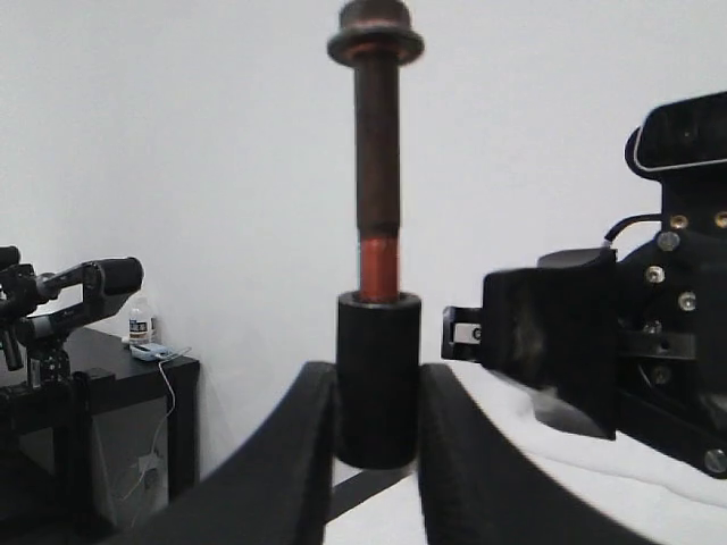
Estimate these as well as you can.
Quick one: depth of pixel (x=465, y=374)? 889 mm.
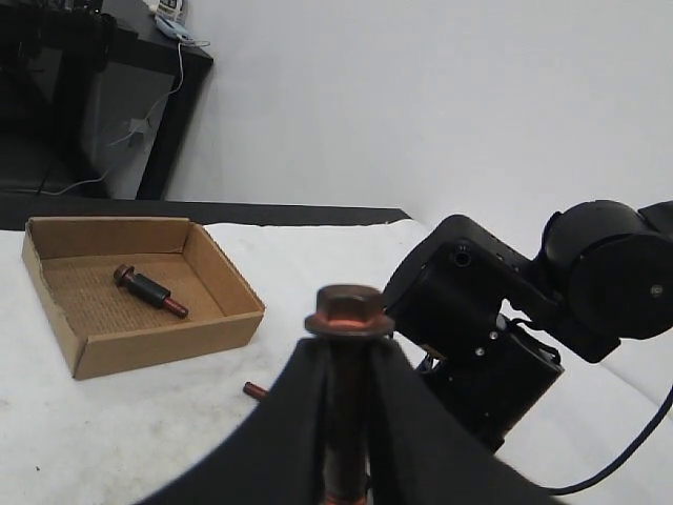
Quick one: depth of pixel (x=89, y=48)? 1175 mm.
